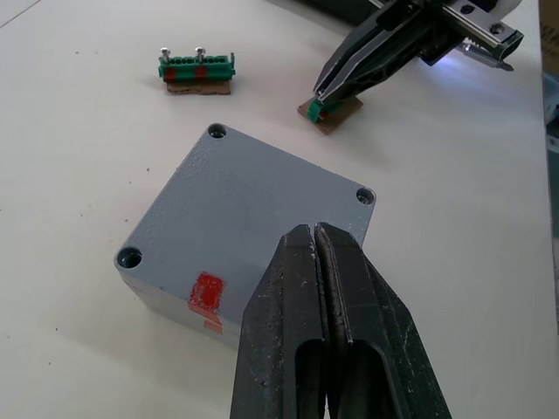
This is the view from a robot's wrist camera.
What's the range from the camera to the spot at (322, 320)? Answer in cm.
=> About 6.1 centimetres from the camera.
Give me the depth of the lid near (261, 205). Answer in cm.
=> Roughly 12.6 centimetres.
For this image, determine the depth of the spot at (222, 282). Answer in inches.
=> 4.3 inches, roughly.
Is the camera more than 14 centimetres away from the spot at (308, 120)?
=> Yes
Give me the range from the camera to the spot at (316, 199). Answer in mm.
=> It's 131 millimetres away.
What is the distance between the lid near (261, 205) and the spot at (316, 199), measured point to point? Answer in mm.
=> About 21 millimetres, straight-line.
